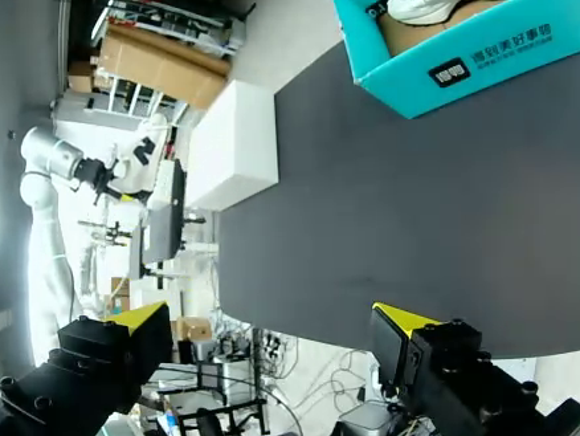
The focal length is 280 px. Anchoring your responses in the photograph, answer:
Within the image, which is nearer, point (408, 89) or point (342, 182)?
point (408, 89)

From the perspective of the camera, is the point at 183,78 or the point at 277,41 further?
the point at 183,78

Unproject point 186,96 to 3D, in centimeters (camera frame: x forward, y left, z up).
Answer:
(344.5, 143.0, 169.5)

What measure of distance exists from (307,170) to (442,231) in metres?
0.368

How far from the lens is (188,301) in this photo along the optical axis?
3.538m

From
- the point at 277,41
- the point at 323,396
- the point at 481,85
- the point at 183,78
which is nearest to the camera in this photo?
the point at 481,85

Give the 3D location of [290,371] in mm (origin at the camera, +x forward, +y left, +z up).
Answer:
(1752, -18, -1074)

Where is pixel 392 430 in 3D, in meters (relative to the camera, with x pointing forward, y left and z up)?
(0.878, -0.451, -0.899)

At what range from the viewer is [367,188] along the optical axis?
527 millimetres

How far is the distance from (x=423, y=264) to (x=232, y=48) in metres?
3.610

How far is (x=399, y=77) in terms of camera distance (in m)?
0.339

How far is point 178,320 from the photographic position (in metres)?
2.921

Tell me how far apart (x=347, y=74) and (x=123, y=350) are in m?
0.662

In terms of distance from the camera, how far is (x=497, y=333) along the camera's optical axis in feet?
0.980

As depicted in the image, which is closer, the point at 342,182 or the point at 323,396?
the point at 342,182

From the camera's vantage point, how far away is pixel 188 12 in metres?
2.634

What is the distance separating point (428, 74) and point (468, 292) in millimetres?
321

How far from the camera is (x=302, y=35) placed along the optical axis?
79.62 inches

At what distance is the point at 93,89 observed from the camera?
3.743 meters

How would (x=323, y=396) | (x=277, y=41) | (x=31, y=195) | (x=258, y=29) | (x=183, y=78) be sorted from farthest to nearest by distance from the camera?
(x=183, y=78), (x=258, y=29), (x=277, y=41), (x=323, y=396), (x=31, y=195)

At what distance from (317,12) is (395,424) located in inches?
109.93

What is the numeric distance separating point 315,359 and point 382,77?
1658 mm

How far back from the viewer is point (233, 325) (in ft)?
7.266
